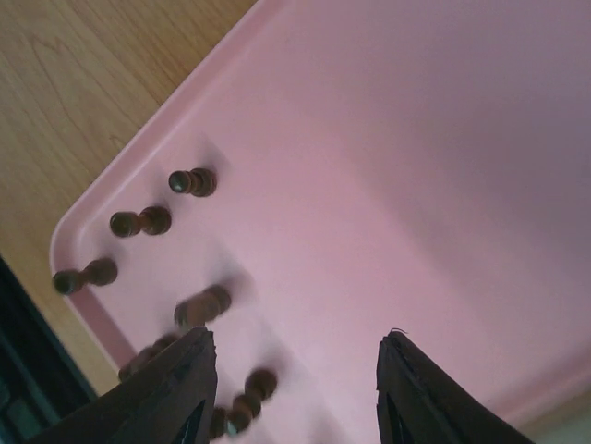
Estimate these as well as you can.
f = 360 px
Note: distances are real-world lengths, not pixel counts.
For the log: distance between pixel (245,21) and pixel (186,303)? No need to be exact.
Around 138 mm
What's the 3D distance pixel (34,151) to pixel (349,256)? No need to be exact.
Around 209 mm
depth of pixel (131,108)
No need to be exact.
Around 209 mm
Where along the depth axis is pixel (245,21), counting from the camera? No need to be exact.
Around 173 mm
Is it pixel (28,301) or pixel (186,303) that's closer to the camera?
Pixel (186,303)
How far is pixel (131,108) to pixel (28,301)? No need to be exact.
Around 158 mm
For this photo, is pixel (34,151) or pixel (387,156) closer to the camera?
Pixel (387,156)
